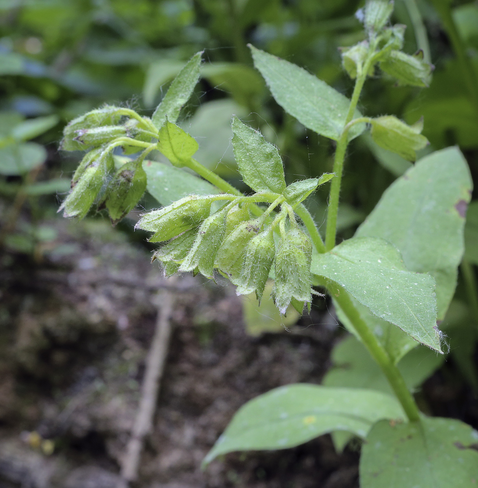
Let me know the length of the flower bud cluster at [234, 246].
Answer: 1.0 in.
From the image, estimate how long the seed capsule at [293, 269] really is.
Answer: 0.5 in.
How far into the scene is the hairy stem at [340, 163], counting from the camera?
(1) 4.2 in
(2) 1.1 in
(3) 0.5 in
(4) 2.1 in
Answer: (1)
